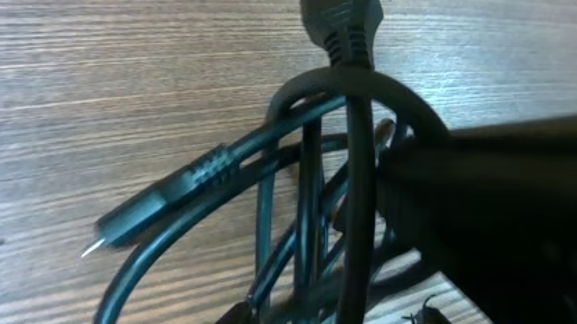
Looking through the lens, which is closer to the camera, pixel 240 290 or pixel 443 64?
pixel 240 290

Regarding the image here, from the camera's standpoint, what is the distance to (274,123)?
0.389 feet

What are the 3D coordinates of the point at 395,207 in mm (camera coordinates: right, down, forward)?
(22, 9, 90)

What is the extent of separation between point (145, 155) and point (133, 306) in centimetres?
6.6

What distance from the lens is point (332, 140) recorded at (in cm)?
21.1

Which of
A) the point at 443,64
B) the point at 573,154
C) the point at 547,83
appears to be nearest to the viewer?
the point at 573,154

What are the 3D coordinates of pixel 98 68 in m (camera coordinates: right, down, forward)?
(-0.073, -0.036, 0.184)

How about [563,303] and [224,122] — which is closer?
[563,303]

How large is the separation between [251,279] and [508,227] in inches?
6.66

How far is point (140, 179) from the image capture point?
0.644ft

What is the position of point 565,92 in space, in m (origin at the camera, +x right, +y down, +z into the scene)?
(0.188, -0.048, 0.285)

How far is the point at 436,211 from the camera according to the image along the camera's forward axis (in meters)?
0.080

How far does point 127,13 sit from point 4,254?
0.103 m

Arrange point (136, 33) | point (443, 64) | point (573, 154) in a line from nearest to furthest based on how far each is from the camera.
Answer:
point (573, 154)
point (136, 33)
point (443, 64)

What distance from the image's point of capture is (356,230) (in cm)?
8.6

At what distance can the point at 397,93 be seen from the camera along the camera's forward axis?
0.085 metres

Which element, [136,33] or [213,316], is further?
[213,316]

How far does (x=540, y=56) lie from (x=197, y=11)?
21.3cm

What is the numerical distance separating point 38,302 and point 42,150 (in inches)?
2.40

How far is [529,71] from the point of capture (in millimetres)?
269

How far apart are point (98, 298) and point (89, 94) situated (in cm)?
8.4

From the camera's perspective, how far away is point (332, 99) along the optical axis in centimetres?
11.0

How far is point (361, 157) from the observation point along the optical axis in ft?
0.290
